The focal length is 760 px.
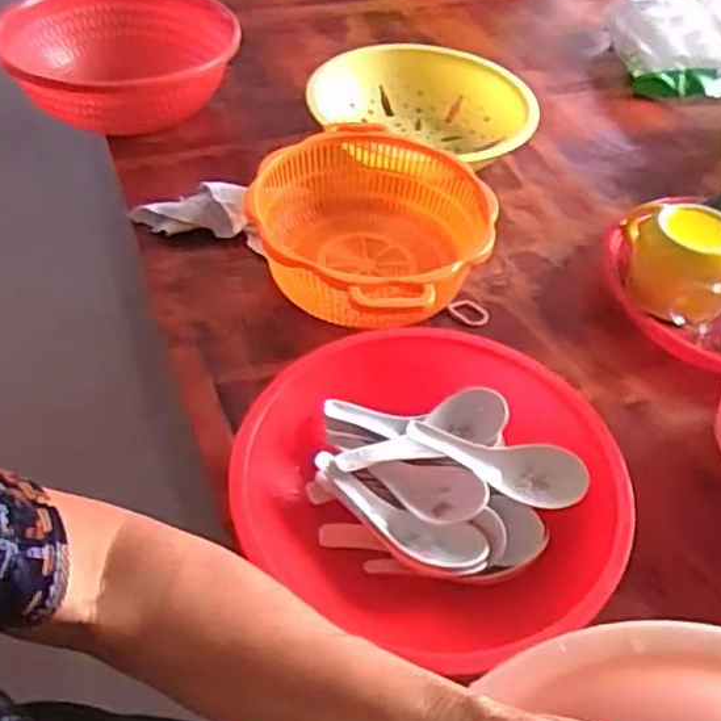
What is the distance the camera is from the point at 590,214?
2.713ft

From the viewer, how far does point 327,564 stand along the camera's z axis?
0.516 meters

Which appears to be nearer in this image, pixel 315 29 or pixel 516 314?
pixel 516 314

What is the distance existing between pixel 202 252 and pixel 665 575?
19.59 inches

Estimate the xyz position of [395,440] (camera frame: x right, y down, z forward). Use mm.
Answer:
(25, 56, 532)

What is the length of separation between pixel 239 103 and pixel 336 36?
0.680 feet

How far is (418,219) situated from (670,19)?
0.567 meters

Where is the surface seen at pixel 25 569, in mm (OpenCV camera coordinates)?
(-137, 86, 317)

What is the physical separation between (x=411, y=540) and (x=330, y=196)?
40.5 cm

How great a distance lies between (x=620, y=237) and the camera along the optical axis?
0.767 m

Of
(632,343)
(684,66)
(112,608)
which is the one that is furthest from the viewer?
(684,66)

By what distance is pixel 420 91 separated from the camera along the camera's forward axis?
944 millimetres

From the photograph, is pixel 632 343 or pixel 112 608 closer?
pixel 112 608

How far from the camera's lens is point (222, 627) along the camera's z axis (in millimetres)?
341

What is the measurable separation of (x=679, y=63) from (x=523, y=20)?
306 mm

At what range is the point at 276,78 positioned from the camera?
3.357 ft

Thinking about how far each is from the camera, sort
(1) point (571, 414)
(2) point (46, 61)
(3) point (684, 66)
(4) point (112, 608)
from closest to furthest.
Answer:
(4) point (112, 608) → (1) point (571, 414) → (2) point (46, 61) → (3) point (684, 66)

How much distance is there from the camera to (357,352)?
558 mm

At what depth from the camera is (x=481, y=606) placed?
1.607 feet

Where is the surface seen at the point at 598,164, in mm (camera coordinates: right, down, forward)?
(282, -232, 891)

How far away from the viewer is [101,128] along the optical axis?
0.839m

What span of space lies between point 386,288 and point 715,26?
76.9cm
